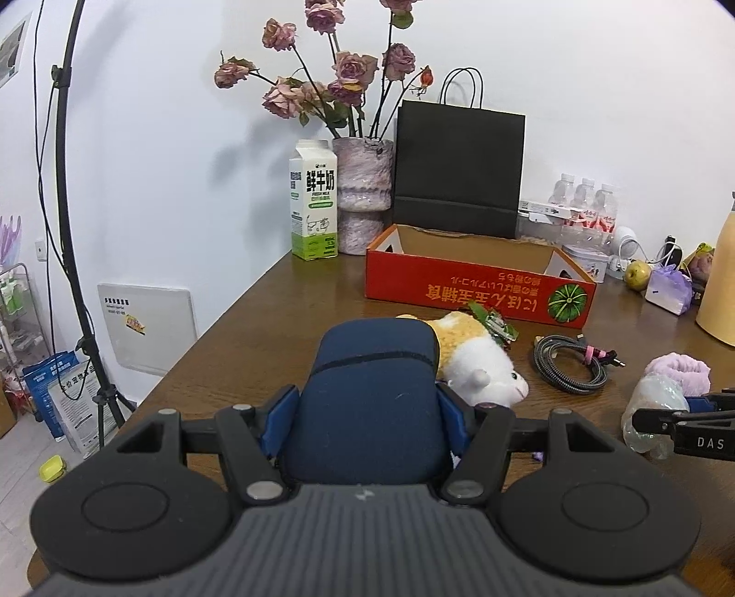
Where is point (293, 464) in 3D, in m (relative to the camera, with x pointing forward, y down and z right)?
(0.105, 0.053, -0.024)

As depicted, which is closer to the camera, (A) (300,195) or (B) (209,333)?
(B) (209,333)

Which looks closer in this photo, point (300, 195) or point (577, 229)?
point (300, 195)

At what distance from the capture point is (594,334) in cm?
41.3

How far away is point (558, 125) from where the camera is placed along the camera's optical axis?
646mm

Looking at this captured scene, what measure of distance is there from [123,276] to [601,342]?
123.6cm

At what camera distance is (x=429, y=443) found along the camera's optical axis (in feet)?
0.34

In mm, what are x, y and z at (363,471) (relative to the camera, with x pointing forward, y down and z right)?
(97, 51, -1)

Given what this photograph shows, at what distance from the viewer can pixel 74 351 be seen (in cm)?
103.9

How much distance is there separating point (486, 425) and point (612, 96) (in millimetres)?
965

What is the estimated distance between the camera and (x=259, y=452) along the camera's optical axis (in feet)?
0.24

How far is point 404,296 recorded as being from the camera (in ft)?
1.56

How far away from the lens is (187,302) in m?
0.92

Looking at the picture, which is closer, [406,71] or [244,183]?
[406,71]

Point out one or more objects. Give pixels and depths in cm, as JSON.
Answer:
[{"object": "navy case", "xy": [372, 391], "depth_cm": 12.4}]

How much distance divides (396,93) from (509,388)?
0.69 m

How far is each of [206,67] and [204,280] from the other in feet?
1.96

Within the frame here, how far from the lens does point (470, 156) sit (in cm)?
60.8
